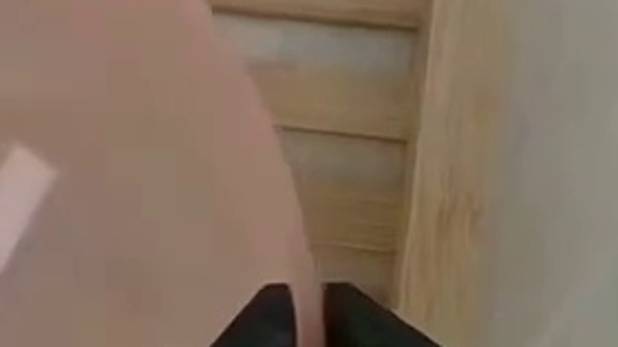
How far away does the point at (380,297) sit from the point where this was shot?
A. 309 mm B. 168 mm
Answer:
B.
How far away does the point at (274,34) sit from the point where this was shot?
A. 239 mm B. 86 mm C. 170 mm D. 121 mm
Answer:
C.
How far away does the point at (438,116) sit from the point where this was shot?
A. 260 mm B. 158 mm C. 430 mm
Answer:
B.
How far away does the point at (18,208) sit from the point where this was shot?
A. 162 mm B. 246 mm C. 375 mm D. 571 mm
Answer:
A.
